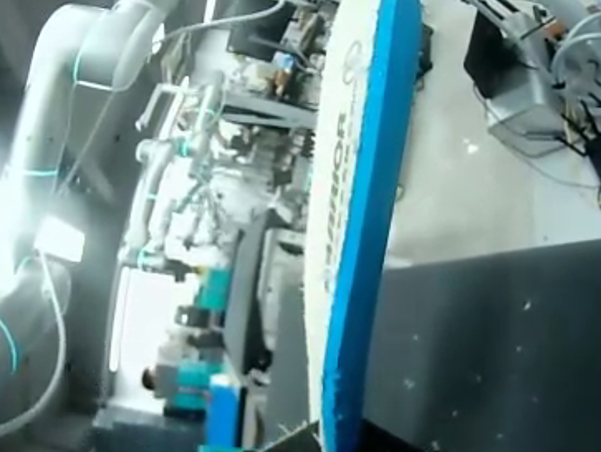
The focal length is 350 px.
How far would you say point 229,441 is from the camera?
4.410 feet

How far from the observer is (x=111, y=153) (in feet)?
13.99

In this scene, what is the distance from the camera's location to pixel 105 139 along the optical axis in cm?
402.1

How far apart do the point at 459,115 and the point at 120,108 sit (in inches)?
166.11

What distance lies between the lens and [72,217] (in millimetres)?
3637

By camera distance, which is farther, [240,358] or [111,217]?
[111,217]

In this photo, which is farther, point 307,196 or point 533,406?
point 307,196

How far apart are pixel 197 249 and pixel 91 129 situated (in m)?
1.96

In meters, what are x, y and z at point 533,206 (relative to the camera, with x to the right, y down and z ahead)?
(0.705, -0.094, 0.906)

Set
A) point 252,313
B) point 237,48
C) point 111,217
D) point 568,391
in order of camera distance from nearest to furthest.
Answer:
point 568,391 → point 252,313 → point 237,48 → point 111,217

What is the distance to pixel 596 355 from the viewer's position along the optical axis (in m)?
0.13

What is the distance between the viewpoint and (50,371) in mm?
3261

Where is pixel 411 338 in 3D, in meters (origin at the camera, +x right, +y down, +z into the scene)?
(0.103, 0.103, 0.300)

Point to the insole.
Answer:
(355, 189)

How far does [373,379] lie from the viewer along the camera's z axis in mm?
344

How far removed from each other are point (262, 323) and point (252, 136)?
2.69m

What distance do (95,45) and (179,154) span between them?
1.43 meters

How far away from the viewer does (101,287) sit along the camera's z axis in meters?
4.23
